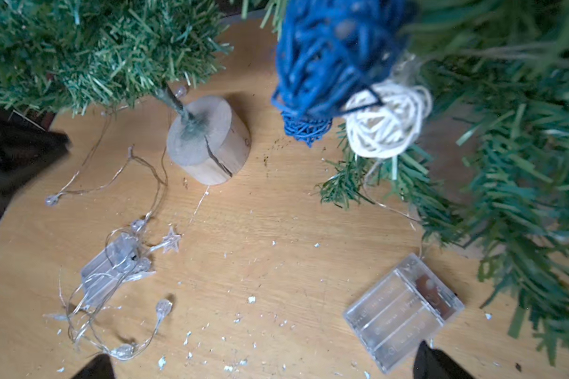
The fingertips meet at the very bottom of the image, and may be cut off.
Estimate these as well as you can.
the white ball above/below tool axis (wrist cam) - Up: 56 millimetres.
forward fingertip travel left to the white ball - 45 millimetres.
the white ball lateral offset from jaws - Right: 42 millimetres.
